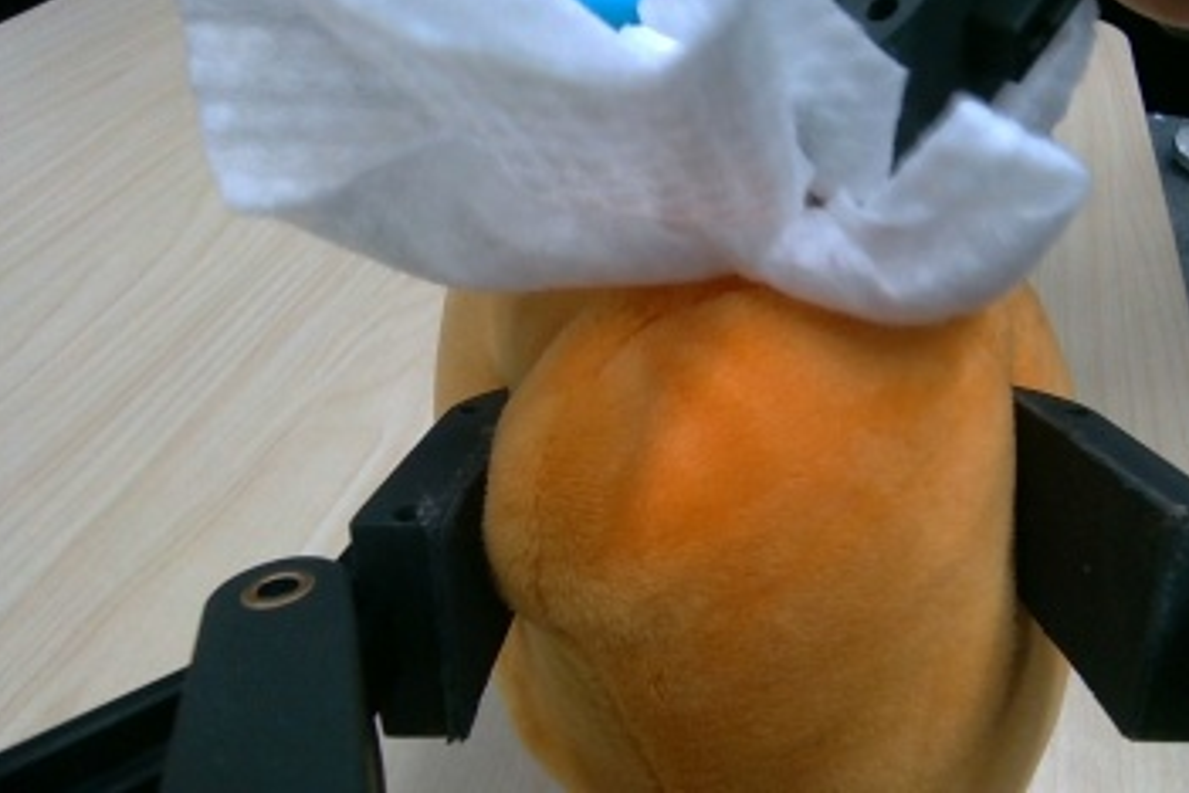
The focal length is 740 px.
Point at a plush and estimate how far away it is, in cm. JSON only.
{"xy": [774, 638], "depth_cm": 6.7}
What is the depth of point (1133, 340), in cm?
22.8
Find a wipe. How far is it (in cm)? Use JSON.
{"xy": [519, 147], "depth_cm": 5.7}
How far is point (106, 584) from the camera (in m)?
0.181
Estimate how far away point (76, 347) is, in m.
0.236
